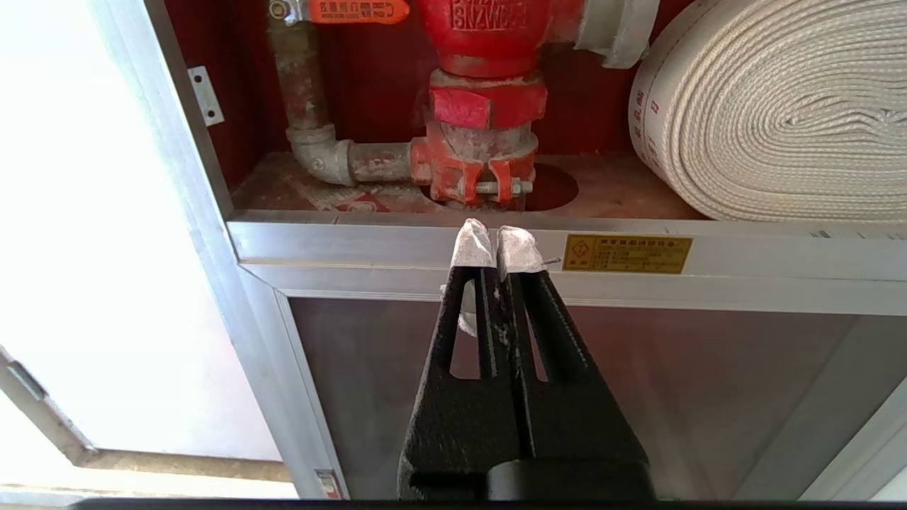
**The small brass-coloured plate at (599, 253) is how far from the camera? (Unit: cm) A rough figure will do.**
It's about 35cm away.

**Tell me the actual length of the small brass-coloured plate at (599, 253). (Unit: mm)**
93mm end to end.

